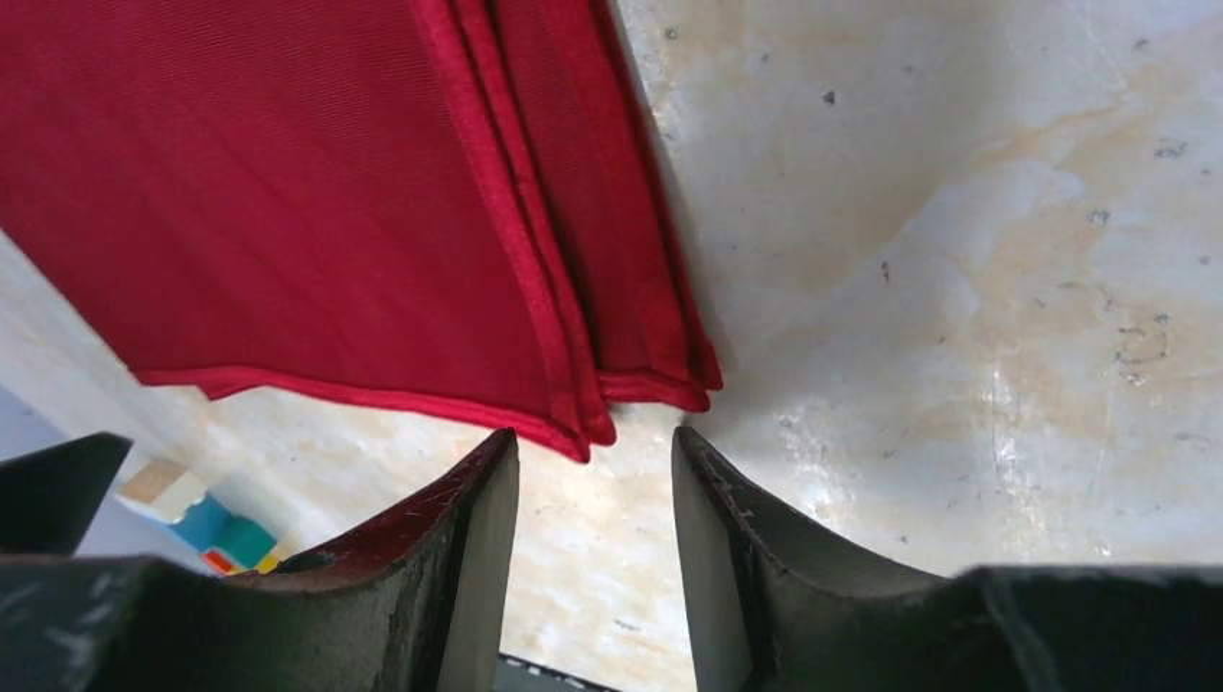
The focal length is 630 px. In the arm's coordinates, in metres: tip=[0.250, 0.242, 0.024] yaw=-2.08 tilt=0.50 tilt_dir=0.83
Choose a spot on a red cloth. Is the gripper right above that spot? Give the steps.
Red cloth: at (312, 202)
Spot straight below the gripper: (600, 429)
Error right in the image ≈ -0.080 m
Error up in the image ≈ 0.039 m
Image right, in the arm's axes = (cos(yaw), sin(yaw)) = (cos(-2.08), sin(-2.08)) = (-0.487, -0.873)
Image up, in the arm's axes = (-sin(yaw), cos(yaw)) = (0.873, -0.487)
Move = error right × image right + error up × image up = -0.080 × (-0.487, -0.873) + 0.039 × (0.873, -0.487) = (0.073, 0.051) m
Target = tip + move = (0.250, 0.242) + (0.073, 0.051) = (0.323, 0.293) m
Length of the move = √(0.073² + 0.051²) = 0.089 m
Lined up (within 0.02 m)? 0.089 ≥ 0.02, so no
